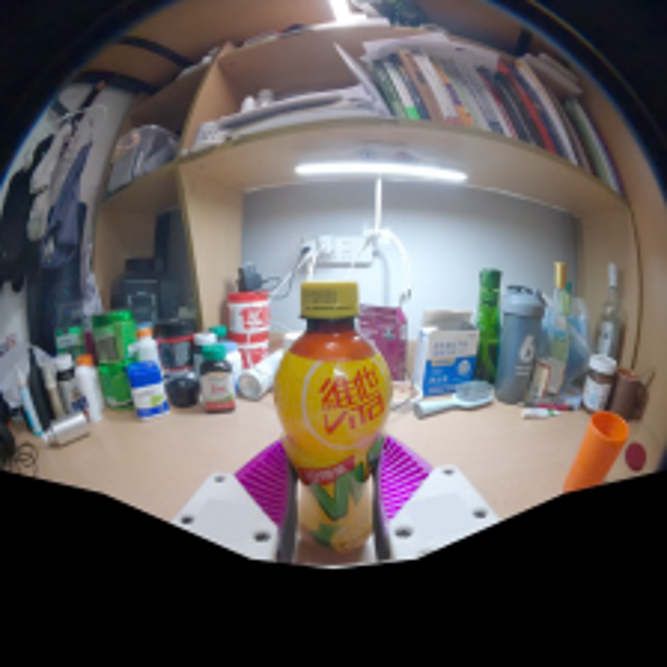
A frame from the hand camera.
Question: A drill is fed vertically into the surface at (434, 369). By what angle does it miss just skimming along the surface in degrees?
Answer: 0°

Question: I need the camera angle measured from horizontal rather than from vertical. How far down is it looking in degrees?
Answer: 12°

